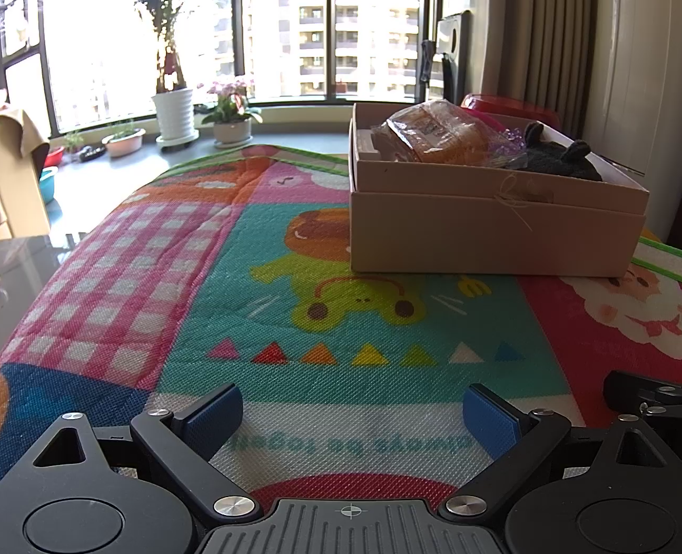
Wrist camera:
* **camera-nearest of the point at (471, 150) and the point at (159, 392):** The point at (159, 392).
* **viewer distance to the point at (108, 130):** 273 centimeters.
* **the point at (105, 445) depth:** 8 centimeters.
